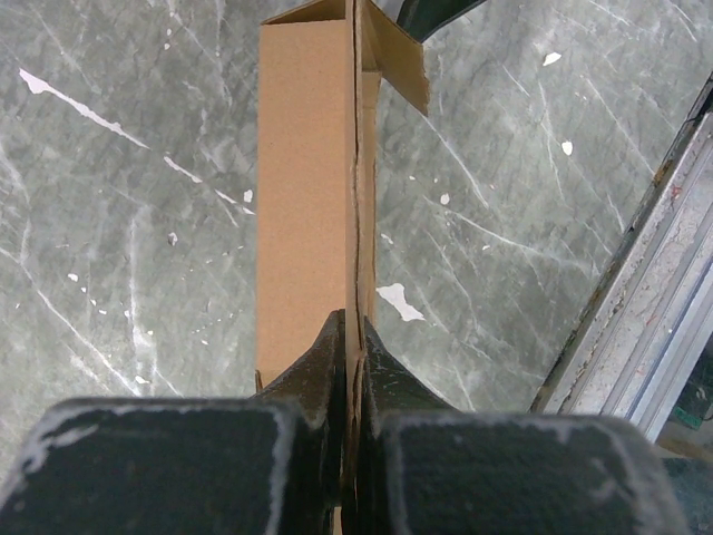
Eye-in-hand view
From the camera, how far is pixel (x=550, y=89)? Report lengths in centimeters. No need to be exact. Spell it out.
Thirty-three centimetres.
What's the z-distance of pixel (x=643, y=330) from the camera? Report lengths in centimeters. No need to be exact. Spell it out.
Thirty-three centimetres.
Given 20 centimetres, is pixel (x=519, y=99) nearer the camera than that?
No.
Measure pixel (x=519, y=99) to pixel (x=550, y=89), straight line. Report lengths in centimeters. No need to be exact. Spell it out.
Three centimetres.
Find the distance between pixel (x=541, y=140) and pixel (x=482, y=109). Report lengths in centimeters. No need to be exact. Spell it out.
Five centimetres.
Checking: how far is pixel (x=482, y=109) from my camera right now? Report lengths in centimeters. No need to be exact. Spell it out.
Thirty-three centimetres.
Give the depth of pixel (x=428, y=49) relative to the camera. Report lengths in centimeters. No need to be exact. Spell it out.
Thirty-three centimetres.
Distance of pixel (x=541, y=140) from the lens? Report lengths in centimeters. No need to be exact. Spell it out.
Thirty-three centimetres.
